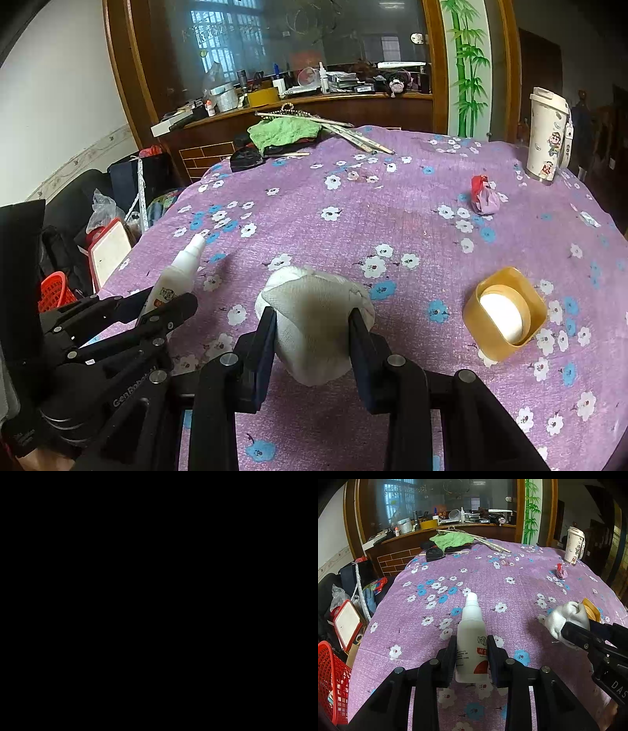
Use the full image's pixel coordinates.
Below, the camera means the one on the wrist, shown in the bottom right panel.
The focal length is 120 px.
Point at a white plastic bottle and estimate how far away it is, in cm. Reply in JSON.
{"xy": [471, 634], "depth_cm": 10.4}
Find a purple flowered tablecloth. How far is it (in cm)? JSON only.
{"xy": [511, 587], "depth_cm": 24.9}
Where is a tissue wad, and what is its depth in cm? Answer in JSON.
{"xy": [568, 617], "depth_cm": 9.4}
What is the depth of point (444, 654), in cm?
8.9
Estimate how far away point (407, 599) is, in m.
0.231
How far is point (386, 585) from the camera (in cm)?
68.3
